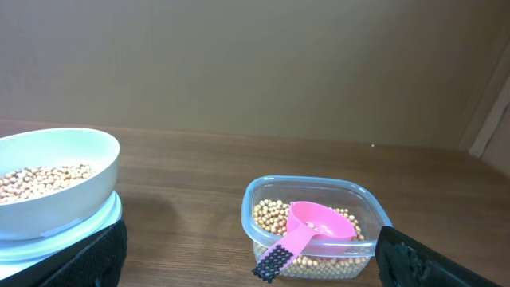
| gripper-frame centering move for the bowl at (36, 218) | left by 20 cm, down by 9 cm |
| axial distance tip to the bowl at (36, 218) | 11 cm |
